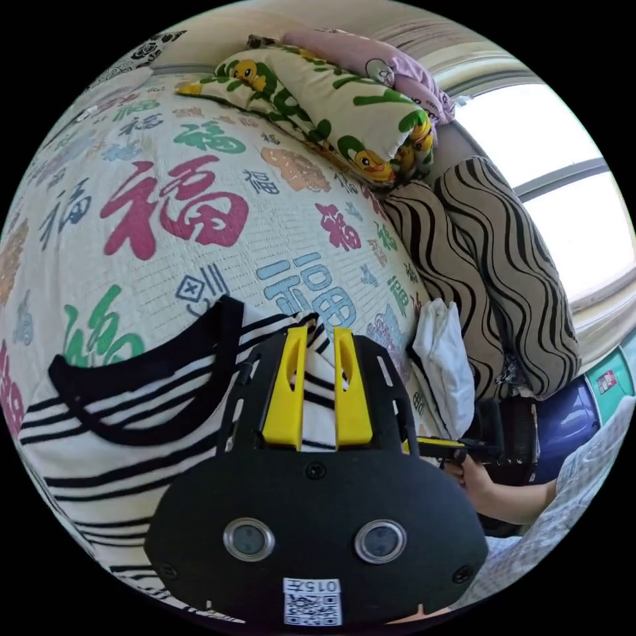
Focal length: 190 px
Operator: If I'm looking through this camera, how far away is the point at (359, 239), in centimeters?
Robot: approx. 44.3cm
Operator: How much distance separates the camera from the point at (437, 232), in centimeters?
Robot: approx. 56.5cm
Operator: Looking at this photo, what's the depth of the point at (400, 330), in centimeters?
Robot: approx. 43.6cm
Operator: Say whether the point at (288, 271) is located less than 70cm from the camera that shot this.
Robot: yep
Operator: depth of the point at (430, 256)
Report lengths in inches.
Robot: approx. 24.0in
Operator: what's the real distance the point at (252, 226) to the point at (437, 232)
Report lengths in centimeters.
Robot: approx. 65.5cm
